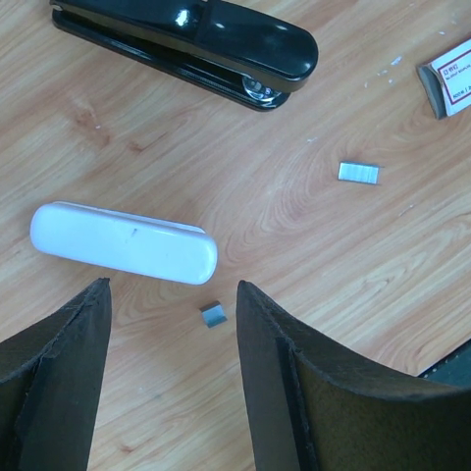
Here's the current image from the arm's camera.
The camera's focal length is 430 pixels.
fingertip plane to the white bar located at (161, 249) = 0.059 m
